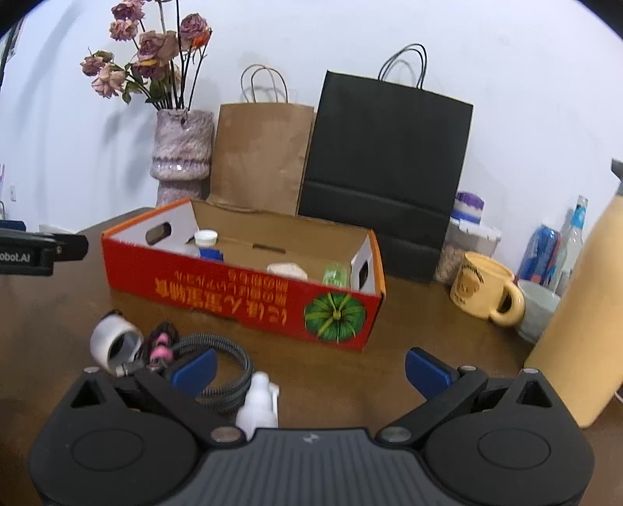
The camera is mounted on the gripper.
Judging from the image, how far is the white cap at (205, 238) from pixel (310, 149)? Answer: Looks like 23.4 centimetres.
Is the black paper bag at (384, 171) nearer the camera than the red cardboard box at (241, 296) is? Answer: No
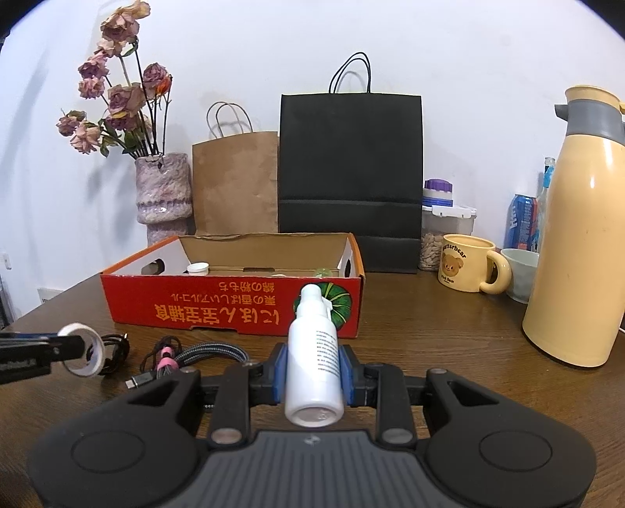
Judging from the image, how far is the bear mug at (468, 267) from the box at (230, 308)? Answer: Looks like 35.9 centimetres.
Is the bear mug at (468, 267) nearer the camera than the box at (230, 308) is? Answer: No
